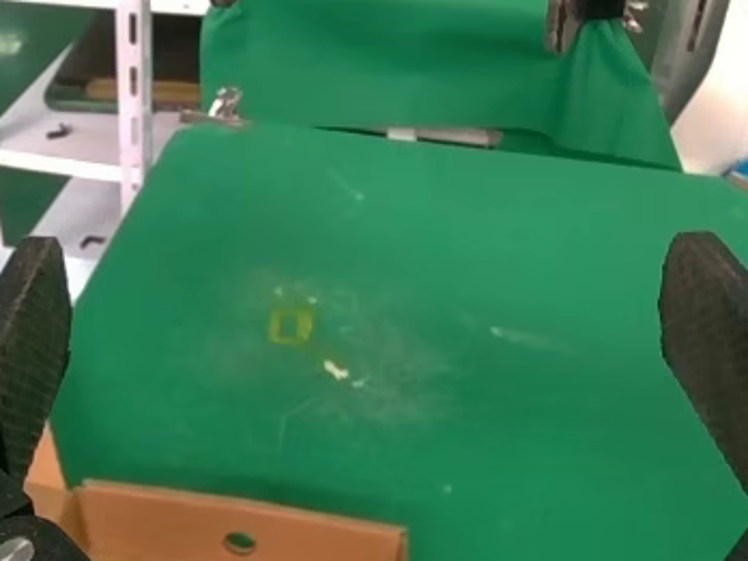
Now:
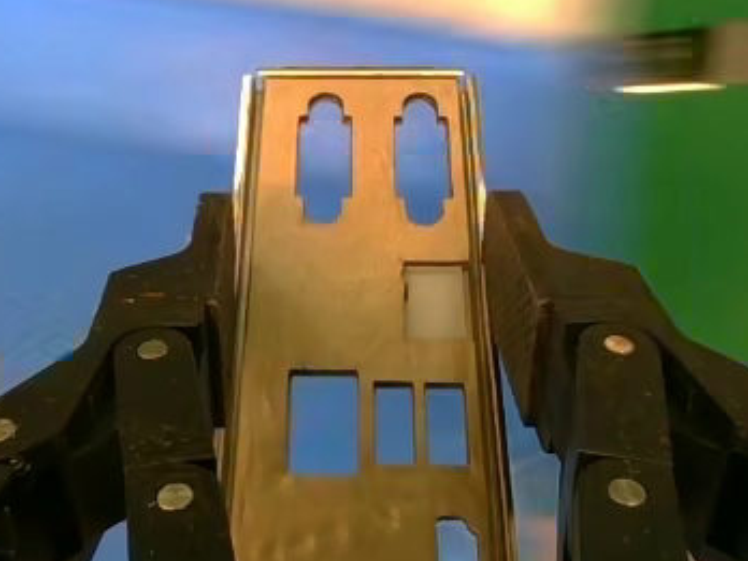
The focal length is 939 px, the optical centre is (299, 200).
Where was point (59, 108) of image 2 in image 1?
out of view
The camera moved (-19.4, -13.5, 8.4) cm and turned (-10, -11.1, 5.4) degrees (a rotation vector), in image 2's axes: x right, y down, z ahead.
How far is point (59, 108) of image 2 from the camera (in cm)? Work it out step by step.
Same point in image 1: out of view, so can't triangulate
Estimated depth ≈ 38.5 cm
